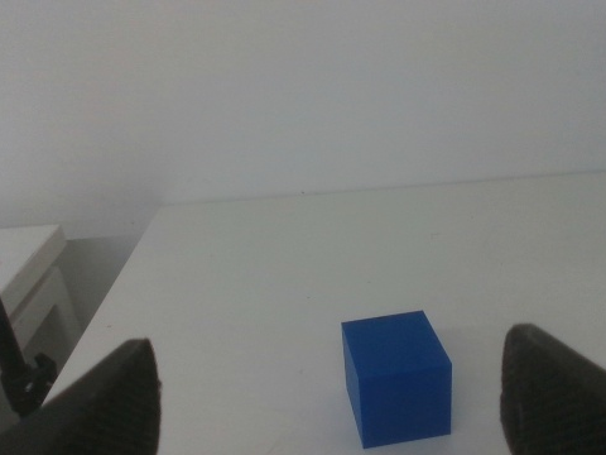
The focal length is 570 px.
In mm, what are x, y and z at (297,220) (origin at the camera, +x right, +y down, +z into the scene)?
(-6, -7, 599)

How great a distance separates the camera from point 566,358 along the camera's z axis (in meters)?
0.10

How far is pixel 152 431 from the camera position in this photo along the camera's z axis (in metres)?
0.11

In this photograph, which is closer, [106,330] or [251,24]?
[106,330]

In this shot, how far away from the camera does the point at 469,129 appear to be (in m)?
0.61

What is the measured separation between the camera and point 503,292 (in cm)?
43.7

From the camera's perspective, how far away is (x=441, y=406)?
0.999 ft

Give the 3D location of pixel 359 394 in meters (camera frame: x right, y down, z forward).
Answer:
(0.029, 0.086, 0.294)

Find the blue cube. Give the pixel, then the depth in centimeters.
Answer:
[398, 377], 29.0 centimeters

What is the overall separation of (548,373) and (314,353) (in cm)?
31.2

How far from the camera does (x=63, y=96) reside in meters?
0.62

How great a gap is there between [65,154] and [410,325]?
1.586ft

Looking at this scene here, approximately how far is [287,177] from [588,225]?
314 millimetres

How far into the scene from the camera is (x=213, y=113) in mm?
618

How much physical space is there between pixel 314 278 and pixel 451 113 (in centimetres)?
25.0

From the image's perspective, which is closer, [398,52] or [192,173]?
[398,52]

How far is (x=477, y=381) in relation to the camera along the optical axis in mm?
355
